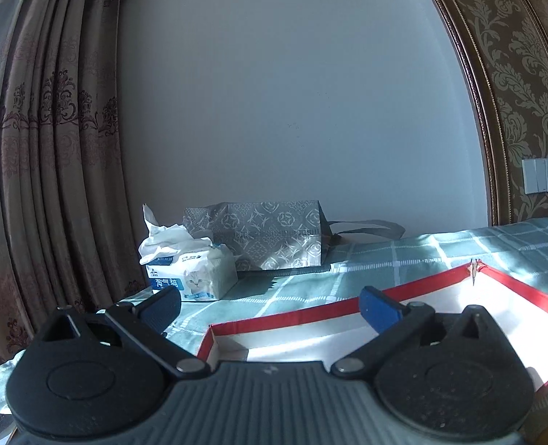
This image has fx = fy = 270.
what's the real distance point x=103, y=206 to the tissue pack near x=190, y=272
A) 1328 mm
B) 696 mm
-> B
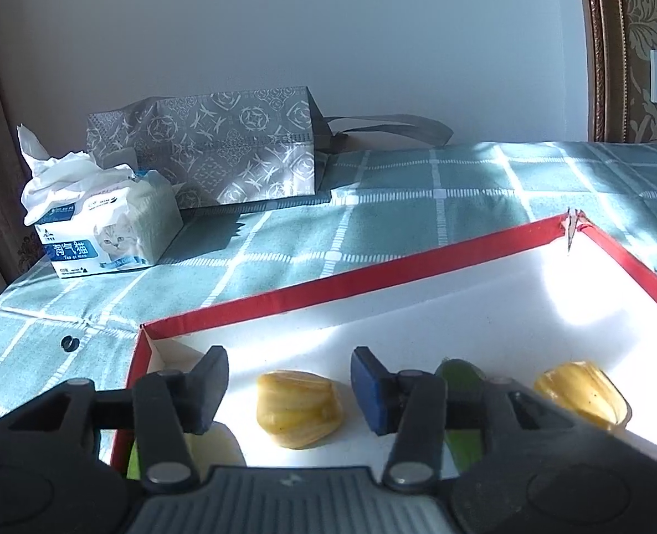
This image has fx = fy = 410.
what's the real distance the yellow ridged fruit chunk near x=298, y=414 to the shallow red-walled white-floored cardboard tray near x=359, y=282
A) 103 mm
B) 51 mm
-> A
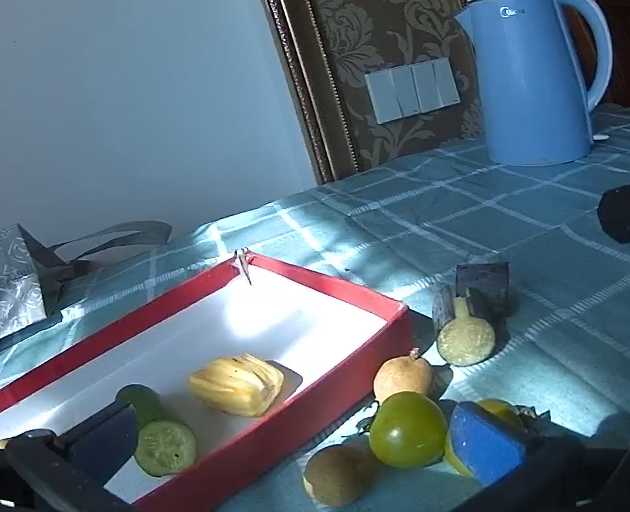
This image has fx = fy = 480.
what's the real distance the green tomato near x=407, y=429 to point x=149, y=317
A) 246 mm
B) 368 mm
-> A
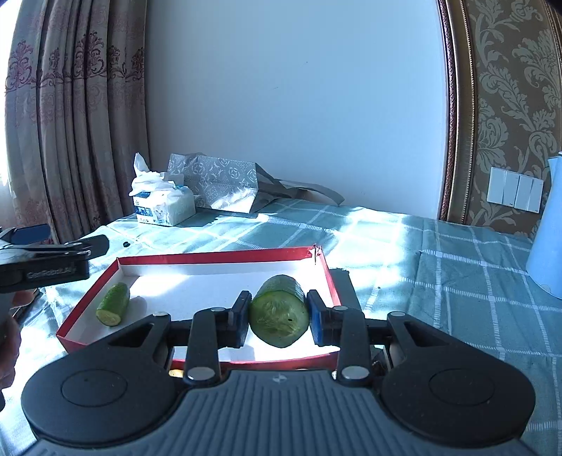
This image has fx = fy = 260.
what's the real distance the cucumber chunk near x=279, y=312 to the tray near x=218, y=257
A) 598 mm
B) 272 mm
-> B
